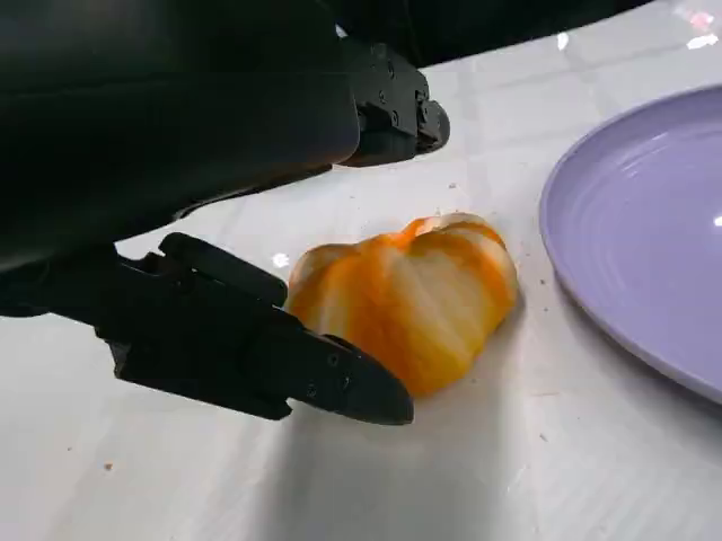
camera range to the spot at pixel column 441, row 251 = 17.7 centimeters
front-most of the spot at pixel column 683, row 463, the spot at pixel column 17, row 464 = The spot at pixel column 683, row 463
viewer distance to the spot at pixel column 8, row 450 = 23.0 centimeters
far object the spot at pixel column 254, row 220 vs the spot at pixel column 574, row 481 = The spot at pixel column 254, row 220
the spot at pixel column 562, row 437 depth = 15.7 centimeters
